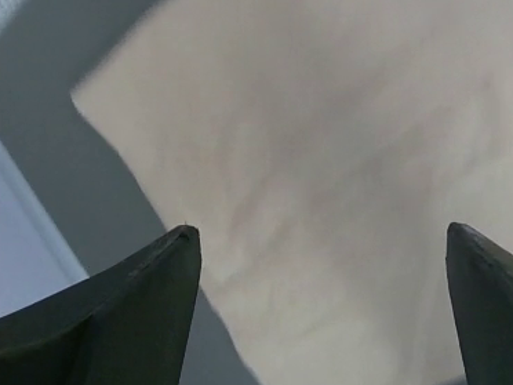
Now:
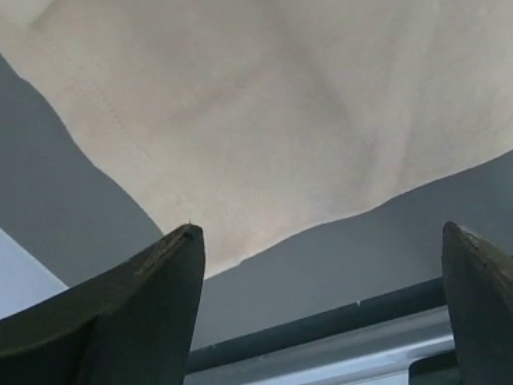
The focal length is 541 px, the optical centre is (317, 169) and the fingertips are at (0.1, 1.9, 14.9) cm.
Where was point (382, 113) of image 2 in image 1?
[414, 319]
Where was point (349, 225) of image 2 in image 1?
out of view
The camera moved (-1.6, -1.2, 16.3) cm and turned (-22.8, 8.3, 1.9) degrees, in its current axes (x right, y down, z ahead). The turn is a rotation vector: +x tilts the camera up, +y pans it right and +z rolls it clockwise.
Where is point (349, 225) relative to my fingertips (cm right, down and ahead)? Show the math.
In image 1: out of view, so can't triangulate
Depth by eye ≈ 23.5 cm
Right of the camera = (x − centre x) × depth / focal length = (349 − 317) × 23.5 / 541 = 1.4 cm
Down from the camera = (y − centre y) × depth / focal length = (225 − 169) × 23.5 / 541 = 2.4 cm
From the fingertips = (right, down, depth) − fingertips = (1.4, 2.4, 23.5) − (0.1, 1.9, 14.9) = (1.3, 0.5, 8.6) cm
Would the fingertips close on that exact spot? no
